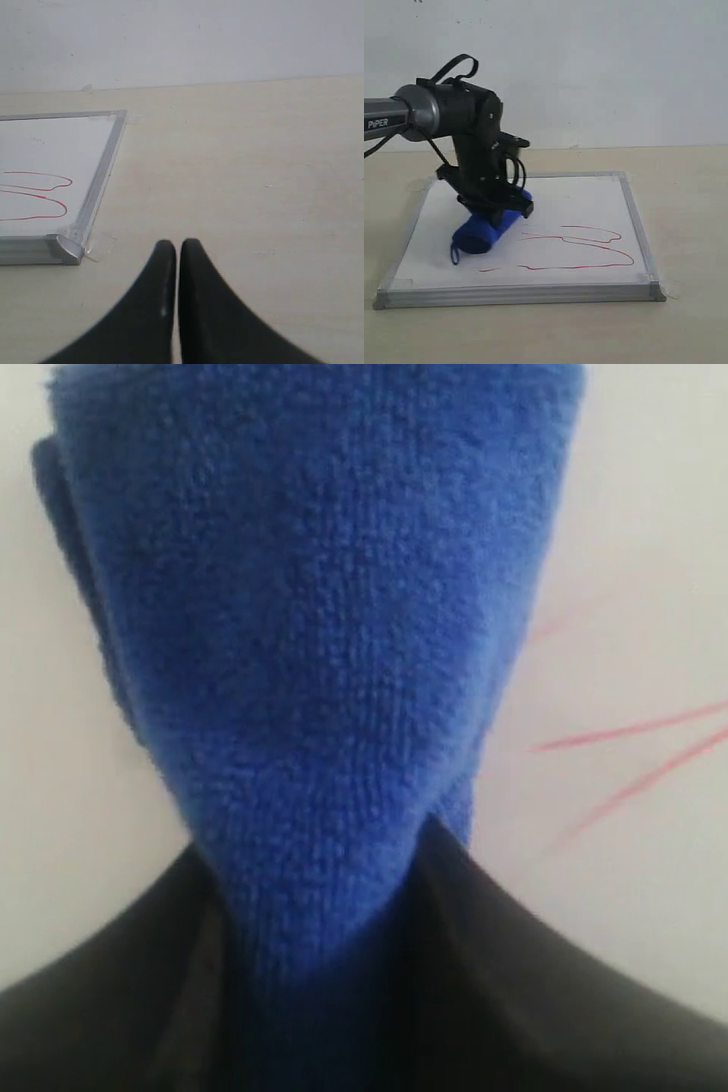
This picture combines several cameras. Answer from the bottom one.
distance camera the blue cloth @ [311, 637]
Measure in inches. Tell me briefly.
Estimated at 3.4 in.
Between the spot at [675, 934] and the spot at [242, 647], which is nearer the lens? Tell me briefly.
The spot at [242, 647], by the look of it.
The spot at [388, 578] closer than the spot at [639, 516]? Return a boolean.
True
